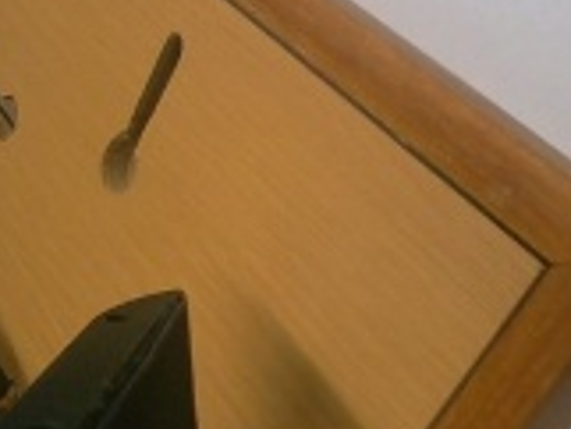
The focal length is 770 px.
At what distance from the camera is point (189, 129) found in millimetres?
136

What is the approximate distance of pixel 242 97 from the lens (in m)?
0.13

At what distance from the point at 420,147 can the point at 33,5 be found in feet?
0.34

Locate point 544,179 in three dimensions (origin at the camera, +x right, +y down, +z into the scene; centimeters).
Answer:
(3.3, -0.5, 9.5)

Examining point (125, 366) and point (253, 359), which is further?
point (253, 359)

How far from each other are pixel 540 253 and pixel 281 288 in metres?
0.04

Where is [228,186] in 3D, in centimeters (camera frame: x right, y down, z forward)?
(-0.9, -0.4, 12.8)

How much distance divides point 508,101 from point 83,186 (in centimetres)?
10.0

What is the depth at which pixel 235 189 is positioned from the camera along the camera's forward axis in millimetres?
127

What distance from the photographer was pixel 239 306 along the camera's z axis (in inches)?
4.85

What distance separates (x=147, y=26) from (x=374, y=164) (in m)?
0.06

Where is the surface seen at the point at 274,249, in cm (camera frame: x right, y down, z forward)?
(-0.1, 0.6, 11.9)

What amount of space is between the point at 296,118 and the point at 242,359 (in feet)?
0.13

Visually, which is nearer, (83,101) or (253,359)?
(253,359)

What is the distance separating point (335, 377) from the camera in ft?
0.35

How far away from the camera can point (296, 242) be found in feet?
0.38

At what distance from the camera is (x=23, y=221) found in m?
0.17

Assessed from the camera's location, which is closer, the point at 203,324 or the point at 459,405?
the point at 459,405

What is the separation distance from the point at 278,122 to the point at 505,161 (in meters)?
0.04

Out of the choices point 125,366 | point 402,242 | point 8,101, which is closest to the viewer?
point 125,366

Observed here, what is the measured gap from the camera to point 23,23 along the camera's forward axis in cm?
17.5

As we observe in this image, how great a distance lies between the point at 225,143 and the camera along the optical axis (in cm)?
13.0

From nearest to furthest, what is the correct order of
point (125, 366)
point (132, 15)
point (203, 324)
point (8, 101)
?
1. point (125, 366)
2. point (203, 324)
3. point (132, 15)
4. point (8, 101)
